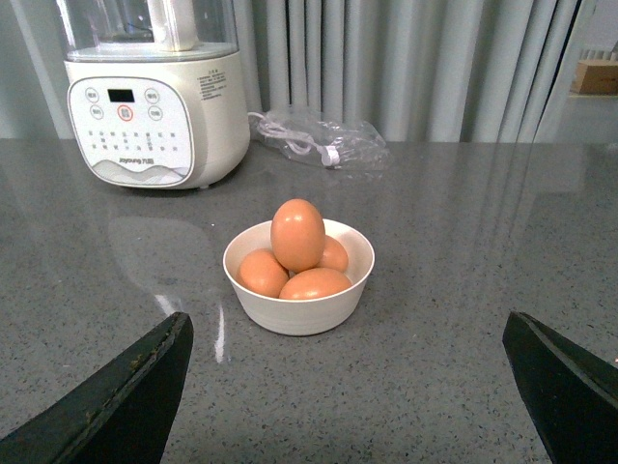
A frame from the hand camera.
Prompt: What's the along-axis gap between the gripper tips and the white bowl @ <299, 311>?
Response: Around 5 in forward.

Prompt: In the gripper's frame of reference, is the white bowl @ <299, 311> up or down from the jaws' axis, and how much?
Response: It's 4 in down.

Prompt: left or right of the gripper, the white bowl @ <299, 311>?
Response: Looks like left.

